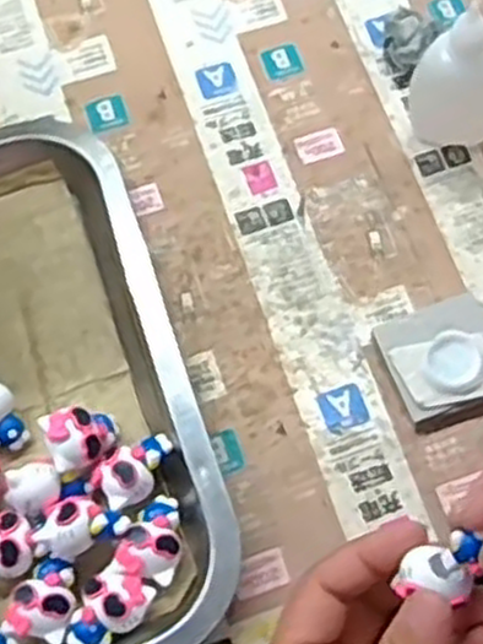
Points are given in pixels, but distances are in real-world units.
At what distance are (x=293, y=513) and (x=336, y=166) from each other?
0.175 meters

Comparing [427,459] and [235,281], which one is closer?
[427,459]

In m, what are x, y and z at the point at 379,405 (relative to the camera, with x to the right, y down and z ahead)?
(0.063, 0.038, 0.403)

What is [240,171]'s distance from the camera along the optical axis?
1.491 ft

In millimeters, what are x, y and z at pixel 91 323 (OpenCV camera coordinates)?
(-68, 1, 426)

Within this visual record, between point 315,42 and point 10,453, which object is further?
point 315,42

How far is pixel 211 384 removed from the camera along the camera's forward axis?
0.415 m

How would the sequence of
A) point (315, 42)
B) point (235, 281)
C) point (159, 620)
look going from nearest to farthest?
point (159, 620) < point (235, 281) < point (315, 42)

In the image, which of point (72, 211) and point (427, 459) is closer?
point (427, 459)

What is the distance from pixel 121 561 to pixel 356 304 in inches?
6.11

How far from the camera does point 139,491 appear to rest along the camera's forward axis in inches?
14.92

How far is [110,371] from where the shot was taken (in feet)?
1.368

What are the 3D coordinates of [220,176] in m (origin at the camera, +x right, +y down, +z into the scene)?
(-0.010, -0.073, 0.455)

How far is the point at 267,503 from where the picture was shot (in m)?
0.395

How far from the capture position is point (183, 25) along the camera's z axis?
48.9 cm

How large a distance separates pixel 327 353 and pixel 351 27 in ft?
0.614

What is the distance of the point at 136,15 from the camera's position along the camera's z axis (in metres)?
0.493

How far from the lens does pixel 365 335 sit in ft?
1.364

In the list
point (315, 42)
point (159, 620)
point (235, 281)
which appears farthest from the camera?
point (315, 42)

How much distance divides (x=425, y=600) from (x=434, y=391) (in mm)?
118

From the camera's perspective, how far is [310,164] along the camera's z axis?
0.454 meters

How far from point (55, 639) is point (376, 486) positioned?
0.472ft
